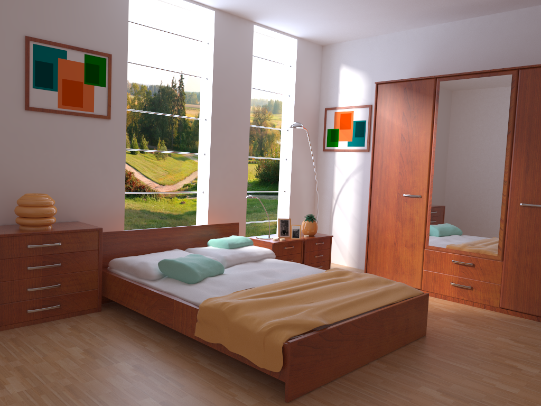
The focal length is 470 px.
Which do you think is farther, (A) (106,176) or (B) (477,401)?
(A) (106,176)

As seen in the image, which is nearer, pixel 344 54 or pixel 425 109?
pixel 425 109

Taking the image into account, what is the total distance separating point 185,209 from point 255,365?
4.60 meters

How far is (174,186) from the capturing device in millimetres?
6634

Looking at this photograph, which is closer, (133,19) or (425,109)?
(425,109)

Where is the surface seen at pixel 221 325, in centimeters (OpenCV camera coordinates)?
(-27, 67, 254)

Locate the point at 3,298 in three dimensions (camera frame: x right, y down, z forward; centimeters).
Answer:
(-169, 61, 297)

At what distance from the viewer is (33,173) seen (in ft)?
11.2

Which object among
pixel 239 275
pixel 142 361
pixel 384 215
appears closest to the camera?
pixel 142 361

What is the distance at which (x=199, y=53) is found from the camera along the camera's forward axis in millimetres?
6672

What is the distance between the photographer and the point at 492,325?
139 inches

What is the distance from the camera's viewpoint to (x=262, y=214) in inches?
289

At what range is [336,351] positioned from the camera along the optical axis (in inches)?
97.3

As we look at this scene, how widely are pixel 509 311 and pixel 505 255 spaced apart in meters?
0.45

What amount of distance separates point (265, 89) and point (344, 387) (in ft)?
18.1

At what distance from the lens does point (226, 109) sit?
466cm

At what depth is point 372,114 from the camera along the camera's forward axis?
518cm

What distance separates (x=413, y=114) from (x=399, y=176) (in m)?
0.59

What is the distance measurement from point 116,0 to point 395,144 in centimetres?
275

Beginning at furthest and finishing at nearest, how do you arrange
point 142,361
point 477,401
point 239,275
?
point 239,275
point 142,361
point 477,401

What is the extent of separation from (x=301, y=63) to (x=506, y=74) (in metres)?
2.30

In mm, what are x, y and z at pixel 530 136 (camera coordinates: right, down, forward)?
(2034, -519, 3669)

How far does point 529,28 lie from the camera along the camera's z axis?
407 centimetres
